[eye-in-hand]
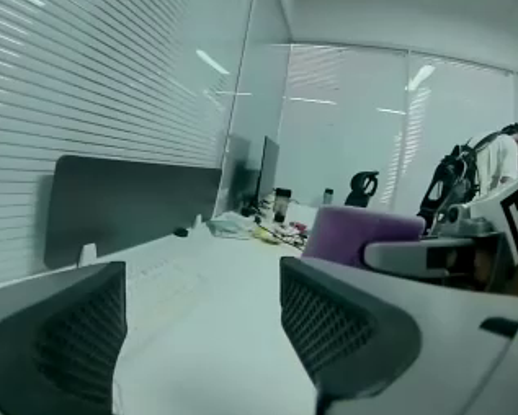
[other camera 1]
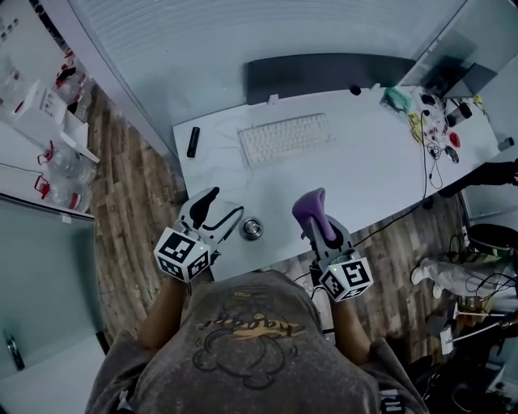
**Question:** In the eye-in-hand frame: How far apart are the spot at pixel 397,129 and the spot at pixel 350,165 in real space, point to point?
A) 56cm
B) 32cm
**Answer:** A

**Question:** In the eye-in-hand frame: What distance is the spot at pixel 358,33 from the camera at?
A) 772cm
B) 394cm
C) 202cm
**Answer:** C

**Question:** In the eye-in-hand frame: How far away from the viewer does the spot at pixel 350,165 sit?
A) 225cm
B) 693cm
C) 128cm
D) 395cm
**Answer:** A

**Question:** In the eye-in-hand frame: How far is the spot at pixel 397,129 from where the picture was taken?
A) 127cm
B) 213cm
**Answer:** B

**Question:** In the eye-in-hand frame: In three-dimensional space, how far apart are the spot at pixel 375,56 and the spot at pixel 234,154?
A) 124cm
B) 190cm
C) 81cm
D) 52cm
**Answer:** B

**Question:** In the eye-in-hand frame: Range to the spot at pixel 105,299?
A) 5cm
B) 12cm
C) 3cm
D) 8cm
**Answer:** D

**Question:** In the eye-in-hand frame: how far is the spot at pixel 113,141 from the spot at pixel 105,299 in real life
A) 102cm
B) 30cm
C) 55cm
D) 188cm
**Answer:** C

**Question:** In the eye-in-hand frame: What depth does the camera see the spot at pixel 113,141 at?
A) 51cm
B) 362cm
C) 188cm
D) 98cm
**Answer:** A

